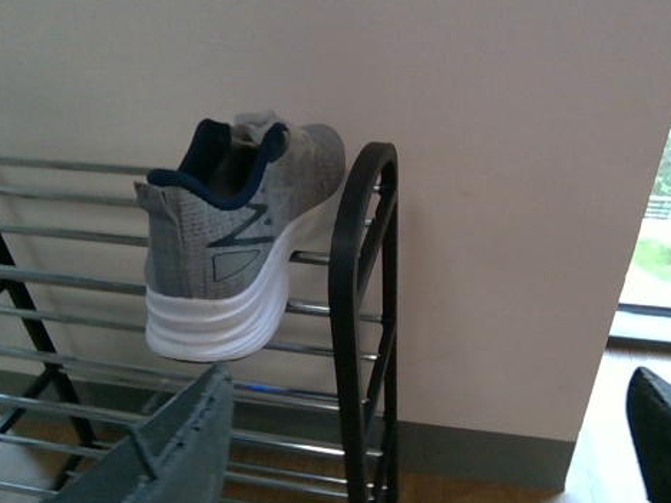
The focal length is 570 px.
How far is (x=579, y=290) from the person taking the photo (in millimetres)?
577

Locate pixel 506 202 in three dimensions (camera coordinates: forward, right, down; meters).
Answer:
(0.534, 0.164, -0.047)

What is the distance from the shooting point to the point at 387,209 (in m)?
0.481

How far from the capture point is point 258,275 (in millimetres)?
355

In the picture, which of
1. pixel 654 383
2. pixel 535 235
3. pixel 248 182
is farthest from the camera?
pixel 535 235

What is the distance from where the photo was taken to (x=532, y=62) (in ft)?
1.512

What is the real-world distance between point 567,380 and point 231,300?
0.476 metres

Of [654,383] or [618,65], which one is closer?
[654,383]

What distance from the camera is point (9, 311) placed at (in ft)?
2.339

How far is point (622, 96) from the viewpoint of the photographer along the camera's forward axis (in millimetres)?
462

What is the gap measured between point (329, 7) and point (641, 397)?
17.58 inches

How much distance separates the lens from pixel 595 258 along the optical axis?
55.4 cm

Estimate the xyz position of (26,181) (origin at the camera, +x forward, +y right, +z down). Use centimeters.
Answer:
(64.4, -33.3, -7.6)

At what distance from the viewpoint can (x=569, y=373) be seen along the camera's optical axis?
0.646 m

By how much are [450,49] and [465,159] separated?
10.0 centimetres

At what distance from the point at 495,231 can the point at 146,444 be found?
0.511m

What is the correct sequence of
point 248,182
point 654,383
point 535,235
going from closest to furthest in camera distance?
point 654,383
point 248,182
point 535,235

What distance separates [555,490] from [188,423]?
85.4 centimetres

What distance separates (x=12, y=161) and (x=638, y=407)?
0.659 meters

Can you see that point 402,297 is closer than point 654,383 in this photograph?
No

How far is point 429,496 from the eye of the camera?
80.7cm

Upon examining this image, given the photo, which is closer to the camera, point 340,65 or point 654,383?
point 654,383

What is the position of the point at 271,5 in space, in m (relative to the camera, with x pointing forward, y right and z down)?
(0.482, -0.053, -0.206)
